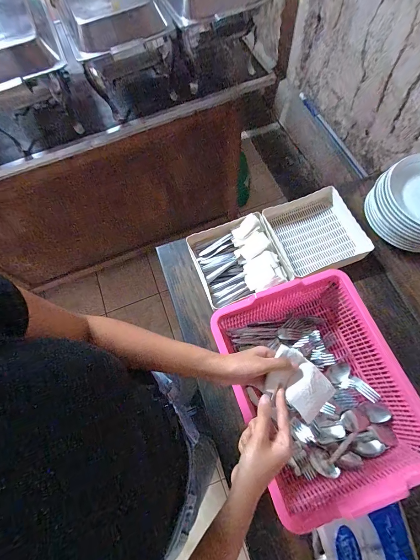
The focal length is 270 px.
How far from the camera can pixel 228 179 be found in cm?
120.1

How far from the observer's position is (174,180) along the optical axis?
1106mm

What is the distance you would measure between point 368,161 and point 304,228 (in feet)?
3.021

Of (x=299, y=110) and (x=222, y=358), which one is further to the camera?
(x=299, y=110)

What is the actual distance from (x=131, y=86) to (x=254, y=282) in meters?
0.681

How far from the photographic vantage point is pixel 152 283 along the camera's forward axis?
1420mm

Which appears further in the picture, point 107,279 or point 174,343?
point 107,279

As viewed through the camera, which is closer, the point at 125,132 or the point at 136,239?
the point at 125,132

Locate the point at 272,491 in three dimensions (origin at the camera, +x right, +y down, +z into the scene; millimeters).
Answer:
(112, 377, 486)

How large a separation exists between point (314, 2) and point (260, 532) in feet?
6.691

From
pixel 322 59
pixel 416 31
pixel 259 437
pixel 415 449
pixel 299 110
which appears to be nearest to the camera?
pixel 259 437

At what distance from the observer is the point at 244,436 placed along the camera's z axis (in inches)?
15.11

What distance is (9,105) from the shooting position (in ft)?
2.373

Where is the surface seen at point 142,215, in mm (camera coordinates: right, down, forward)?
(-298, -286, 1208)

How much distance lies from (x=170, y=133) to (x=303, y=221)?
51.4 cm

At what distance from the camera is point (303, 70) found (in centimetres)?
155.4

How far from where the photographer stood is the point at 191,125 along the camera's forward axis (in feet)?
2.907

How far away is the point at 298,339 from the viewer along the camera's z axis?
0.614m

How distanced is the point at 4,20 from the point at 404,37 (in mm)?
1313

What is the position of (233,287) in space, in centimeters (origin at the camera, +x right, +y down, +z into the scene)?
(5.9, 1.9, 68.0)

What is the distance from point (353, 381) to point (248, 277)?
324 millimetres

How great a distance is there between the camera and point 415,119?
1083 mm

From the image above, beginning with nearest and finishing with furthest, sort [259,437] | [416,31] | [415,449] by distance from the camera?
[259,437] < [415,449] < [416,31]
